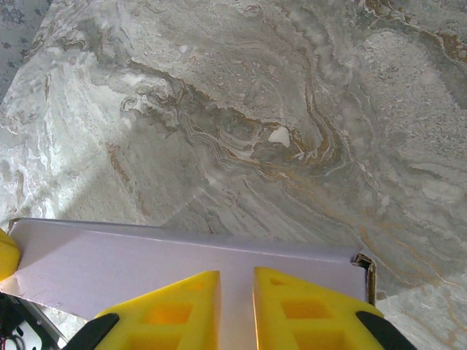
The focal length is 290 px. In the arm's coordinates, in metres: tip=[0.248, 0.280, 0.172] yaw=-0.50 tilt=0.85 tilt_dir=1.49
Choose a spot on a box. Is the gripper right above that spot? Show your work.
Box: pixel (182, 262)
Going straight down, the gripper lands at: (247, 282)
Offset right in the picture ≈ -0.029 m
Offset up in the picture ≈ 0.008 m
Picture right, in the arm's axes = (cos(yaw), sin(yaw)) = (cos(-0.50), sin(-0.50)) = (0.878, -0.479)
Picture up, in the arm's axes = (-sin(yaw), cos(yaw)) = (0.479, 0.878)
Move = offset right * picture right + offset up * picture up = -0.029 * (0.878, -0.479) + 0.008 * (0.479, 0.878) = (-0.022, 0.021) m
Target = tip + move = (0.248, 0.280) + (-0.022, 0.021) = (0.226, 0.301) m
Length of the move = sqrt((-0.022)^2 + 0.021^2) = 0.030 m
Lined up (within 0.02 m)? 0.030 >= 0.02, so no
